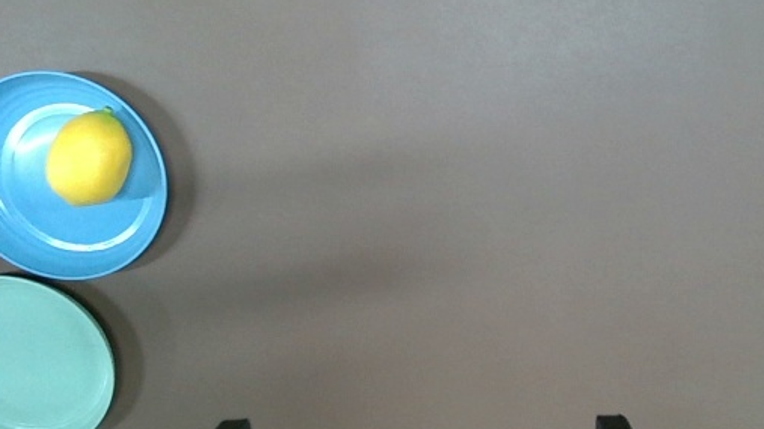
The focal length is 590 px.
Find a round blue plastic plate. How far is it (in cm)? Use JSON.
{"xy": [26, 249], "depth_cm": 57.7}
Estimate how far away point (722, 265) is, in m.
0.609
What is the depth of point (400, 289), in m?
0.609
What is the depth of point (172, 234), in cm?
59.2
